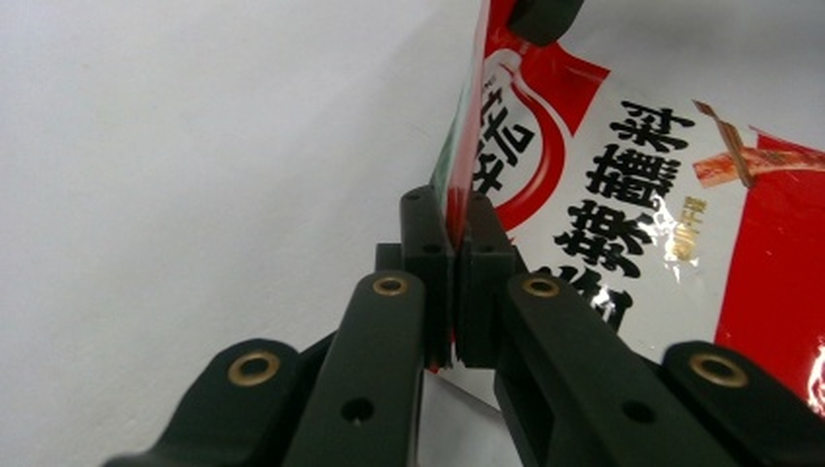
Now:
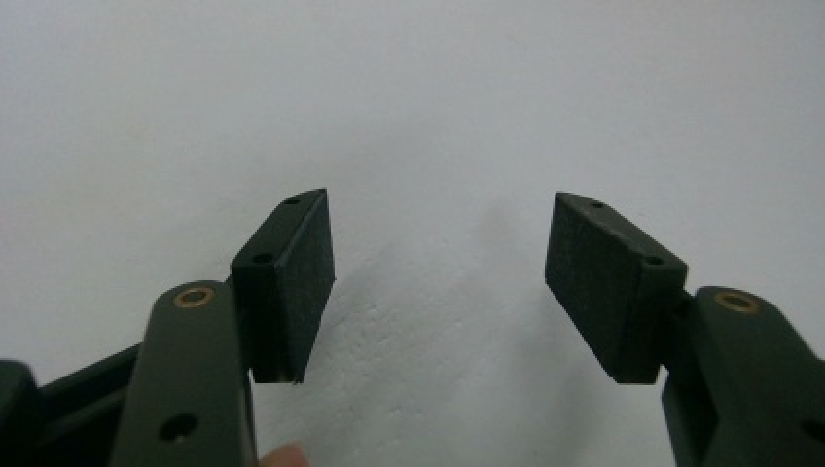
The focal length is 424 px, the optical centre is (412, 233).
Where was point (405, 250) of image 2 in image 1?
hidden
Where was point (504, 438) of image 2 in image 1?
out of view
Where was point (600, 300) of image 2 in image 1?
on the gripper
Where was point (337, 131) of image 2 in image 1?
[239, 280]
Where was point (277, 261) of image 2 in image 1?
on the gripper
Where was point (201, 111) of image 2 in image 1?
[61, 286]
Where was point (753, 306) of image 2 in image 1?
on the gripper
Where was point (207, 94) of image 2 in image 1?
[66, 260]
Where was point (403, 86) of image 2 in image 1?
[307, 206]
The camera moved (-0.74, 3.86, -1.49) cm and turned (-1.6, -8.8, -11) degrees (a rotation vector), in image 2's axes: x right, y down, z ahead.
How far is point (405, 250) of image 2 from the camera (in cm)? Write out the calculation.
In image 1: hidden, so can't triangulate
Depth by eye ≈ 12.8 cm
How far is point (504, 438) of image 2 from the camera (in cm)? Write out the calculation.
In image 1: out of view, so can't triangulate
Depth by eye ≈ 10.3 cm
